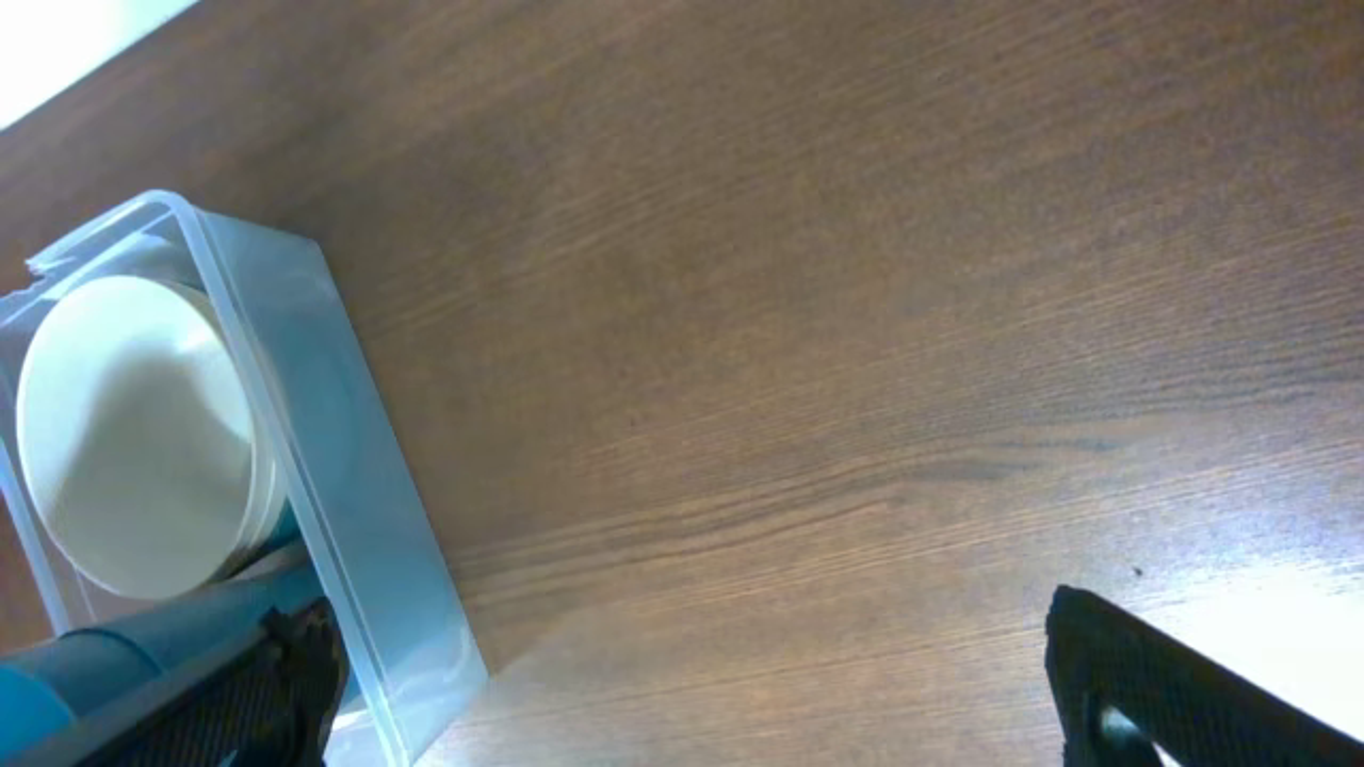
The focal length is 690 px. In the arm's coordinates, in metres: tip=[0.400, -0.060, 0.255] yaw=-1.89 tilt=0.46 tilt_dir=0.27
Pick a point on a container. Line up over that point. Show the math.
Container: pixel (163, 241)
Where the gripper would land: (818, 427)
Error right in the image: about -0.321 m
Error up in the image: about 0.092 m
Image right, in the arm's axes = (cos(yaw), sin(yaw)) = (cos(-1.89), sin(-1.89)) = (-0.314, -0.949)
Image up, in the arm's axes = (-sin(yaw), cos(yaw)) = (0.949, -0.314)
Move = error right * image right + error up * image up = -0.321 * (-0.314, -0.949) + 0.092 * (0.949, -0.314) = (0.188, 0.276) m
Target = tip + move = (0.400, -0.060) + (0.188, 0.276) = (0.588, 0.216) m
Distance to move = sqrt(0.188^2 + 0.276^2) = 0.334 m
Lined up before the move (within 0.02 m)? 0.334 >= 0.02, so no
